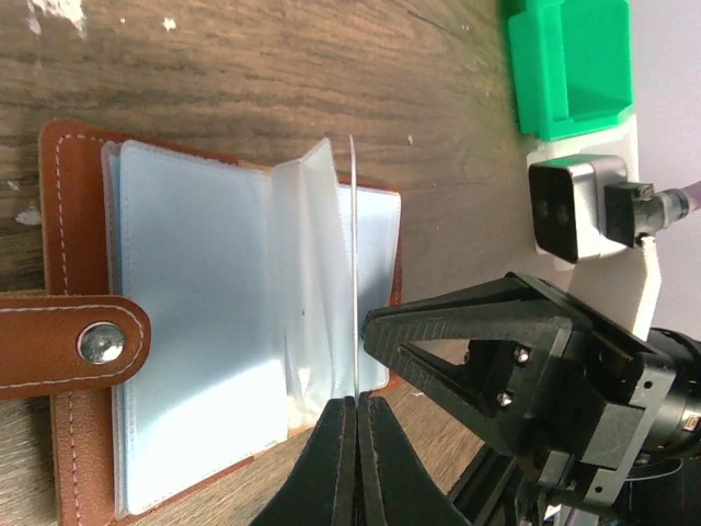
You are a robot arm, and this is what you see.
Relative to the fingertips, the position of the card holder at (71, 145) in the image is higher.
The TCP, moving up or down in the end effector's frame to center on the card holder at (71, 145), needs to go 2.1 inches up.
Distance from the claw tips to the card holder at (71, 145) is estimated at 3.8 inches.
